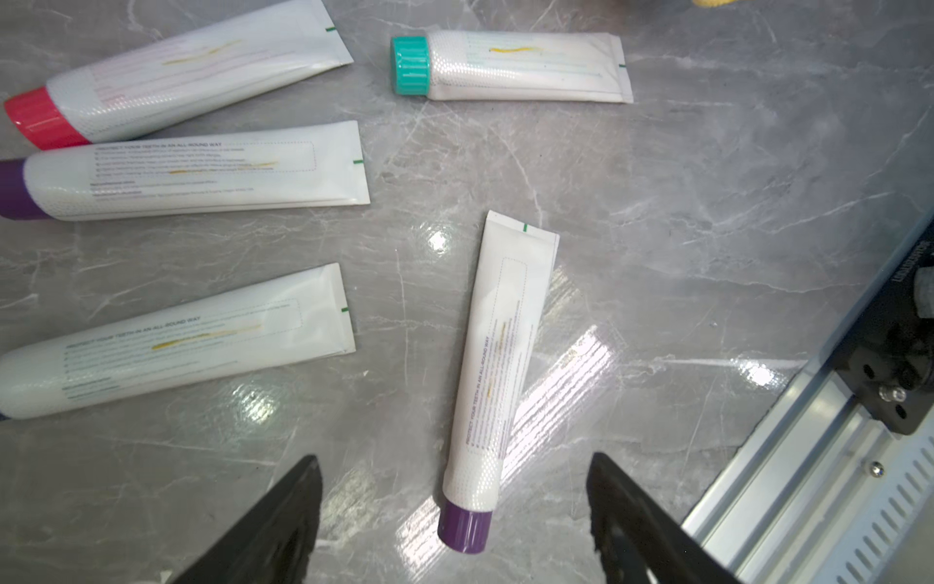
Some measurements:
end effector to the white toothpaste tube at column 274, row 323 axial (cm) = 8.2
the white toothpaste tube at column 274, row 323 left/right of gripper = left
